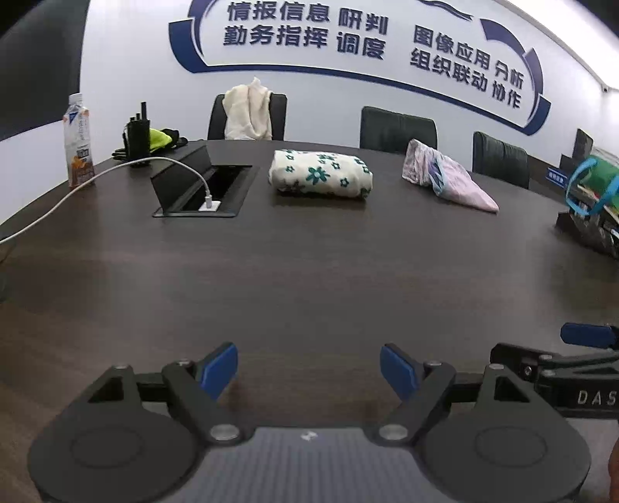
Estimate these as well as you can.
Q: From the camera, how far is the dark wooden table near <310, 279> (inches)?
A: 10.1
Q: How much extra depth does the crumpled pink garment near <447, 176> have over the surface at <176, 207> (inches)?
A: 6.5
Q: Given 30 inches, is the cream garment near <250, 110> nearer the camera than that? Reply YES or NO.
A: NO
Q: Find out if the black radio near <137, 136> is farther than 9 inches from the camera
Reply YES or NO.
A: YES
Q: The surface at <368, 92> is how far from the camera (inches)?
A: 84.0
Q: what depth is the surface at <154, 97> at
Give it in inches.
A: 78.2
